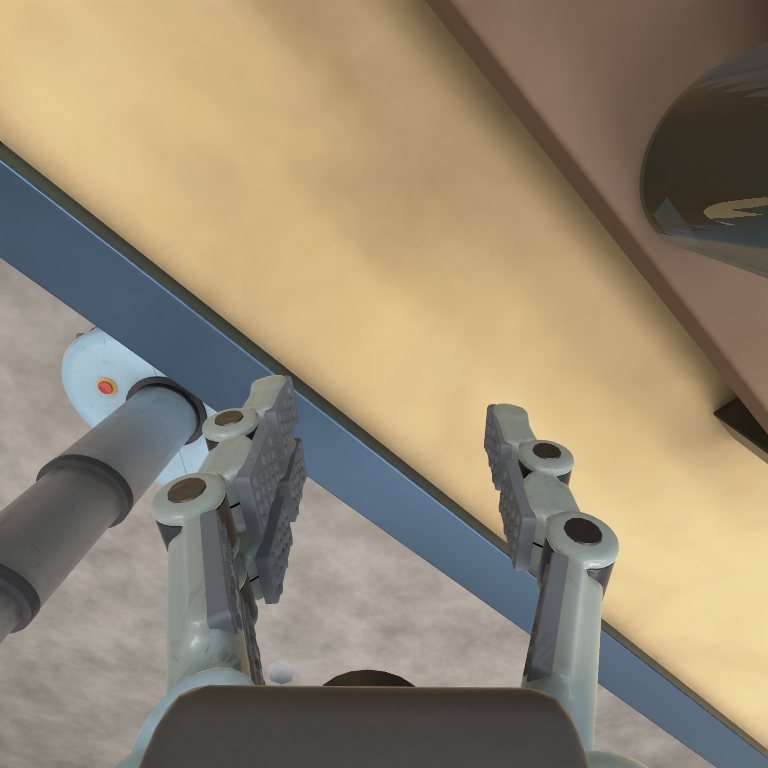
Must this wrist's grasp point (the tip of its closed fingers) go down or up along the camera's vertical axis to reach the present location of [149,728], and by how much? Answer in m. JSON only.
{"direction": "down", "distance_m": 0.023}

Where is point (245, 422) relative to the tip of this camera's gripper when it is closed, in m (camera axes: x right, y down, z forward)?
(-0.041, -0.008, -0.031)

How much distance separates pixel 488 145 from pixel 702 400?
21.4cm

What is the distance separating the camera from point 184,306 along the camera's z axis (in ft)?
0.770

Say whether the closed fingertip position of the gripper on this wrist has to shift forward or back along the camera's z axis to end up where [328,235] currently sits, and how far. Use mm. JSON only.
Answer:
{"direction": "forward", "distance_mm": 85}

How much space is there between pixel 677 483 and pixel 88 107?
0.433 m

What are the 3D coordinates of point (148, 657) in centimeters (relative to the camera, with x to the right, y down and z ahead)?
(-111.2, 129.1, 192.1)

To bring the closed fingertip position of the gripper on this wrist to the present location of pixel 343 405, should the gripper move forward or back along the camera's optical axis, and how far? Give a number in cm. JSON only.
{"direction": "forward", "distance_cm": 13.3}

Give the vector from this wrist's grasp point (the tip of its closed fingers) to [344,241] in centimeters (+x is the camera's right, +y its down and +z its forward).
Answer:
(-2.5, -10.0, 8.6)

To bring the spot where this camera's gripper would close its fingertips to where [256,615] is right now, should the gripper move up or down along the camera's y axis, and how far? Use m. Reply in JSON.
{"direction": "down", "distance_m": 0.042}

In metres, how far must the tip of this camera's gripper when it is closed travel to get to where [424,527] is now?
0.185

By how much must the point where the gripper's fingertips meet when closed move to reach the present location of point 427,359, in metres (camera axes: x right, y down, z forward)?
(0.025, -0.035, 0.117)

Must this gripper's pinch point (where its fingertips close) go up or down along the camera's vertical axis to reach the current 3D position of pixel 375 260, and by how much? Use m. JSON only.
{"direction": "up", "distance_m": 0.090}

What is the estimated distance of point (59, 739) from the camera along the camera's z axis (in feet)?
7.526

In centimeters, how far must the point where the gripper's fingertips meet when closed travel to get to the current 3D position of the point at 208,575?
8.3

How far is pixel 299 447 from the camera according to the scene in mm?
152

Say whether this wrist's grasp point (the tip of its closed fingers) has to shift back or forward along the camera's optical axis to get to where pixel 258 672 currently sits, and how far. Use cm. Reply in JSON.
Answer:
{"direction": "back", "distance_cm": 6.1}

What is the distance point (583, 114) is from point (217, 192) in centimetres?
18.2

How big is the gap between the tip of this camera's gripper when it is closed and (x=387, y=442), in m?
0.147

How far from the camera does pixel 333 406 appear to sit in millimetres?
277
